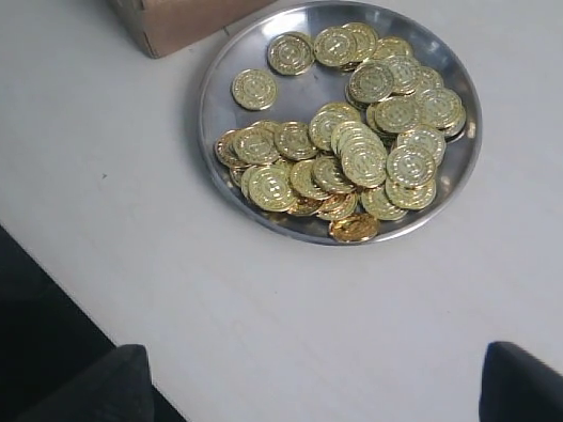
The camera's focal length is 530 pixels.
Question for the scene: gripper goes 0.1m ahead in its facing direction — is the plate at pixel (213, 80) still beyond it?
yep
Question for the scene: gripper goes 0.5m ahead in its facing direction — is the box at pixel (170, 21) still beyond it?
nope
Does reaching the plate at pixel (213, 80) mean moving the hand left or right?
left
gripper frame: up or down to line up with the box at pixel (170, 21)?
up
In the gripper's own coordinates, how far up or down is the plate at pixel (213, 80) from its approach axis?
4.4cm up
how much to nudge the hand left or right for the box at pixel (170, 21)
10.3cm to the left
